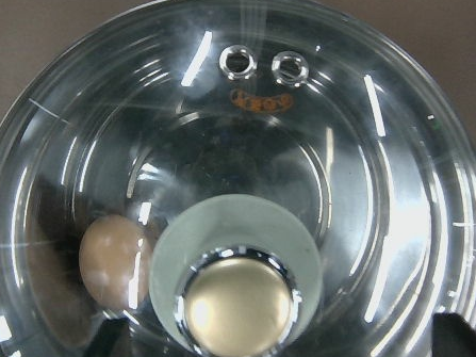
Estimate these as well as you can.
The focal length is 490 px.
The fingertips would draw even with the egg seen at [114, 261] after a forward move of 4.6 in.
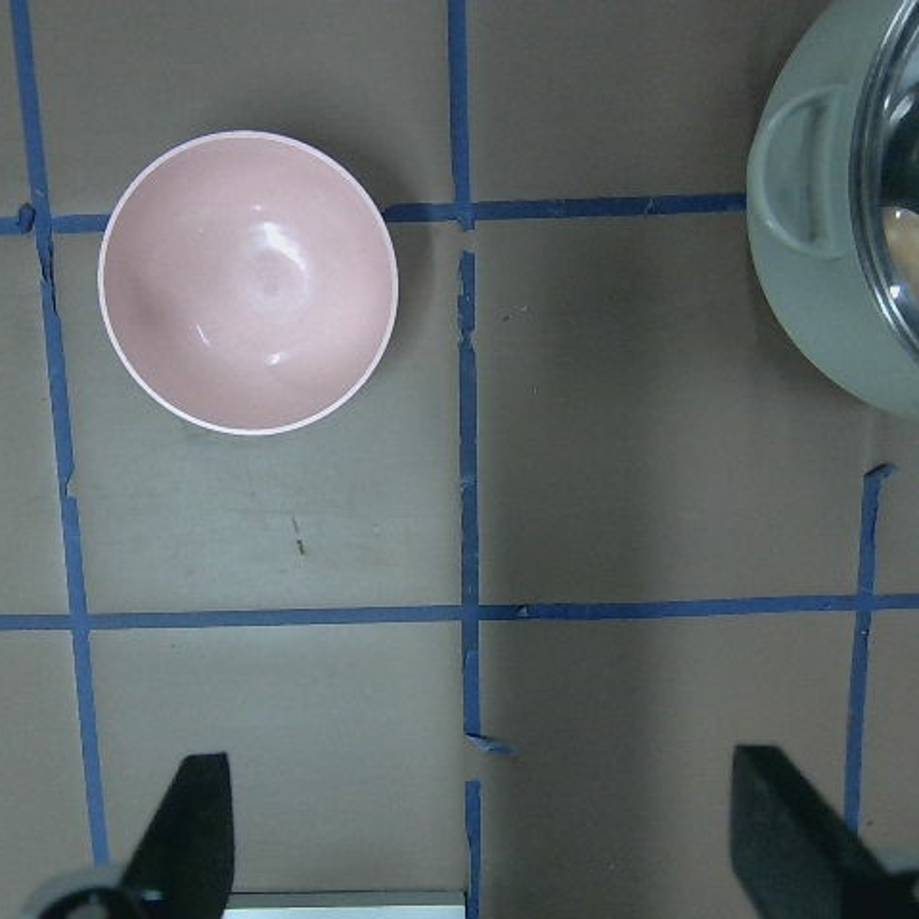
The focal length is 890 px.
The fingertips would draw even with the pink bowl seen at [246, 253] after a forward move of 13.8 in.
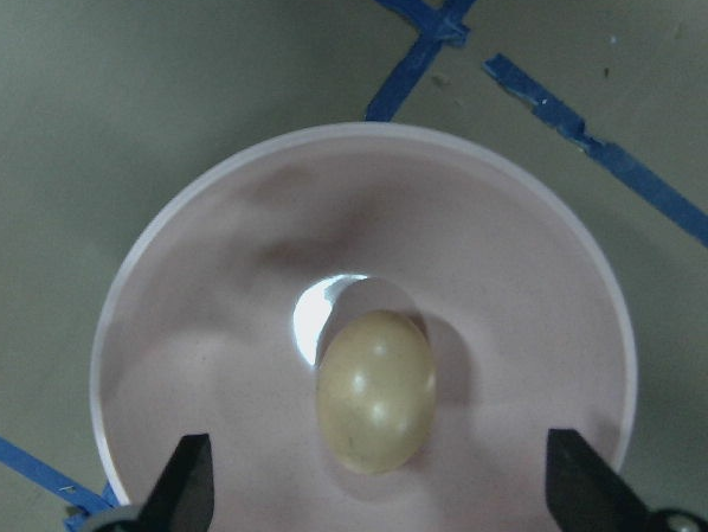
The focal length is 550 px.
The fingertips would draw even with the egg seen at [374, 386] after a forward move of 0.9 in.
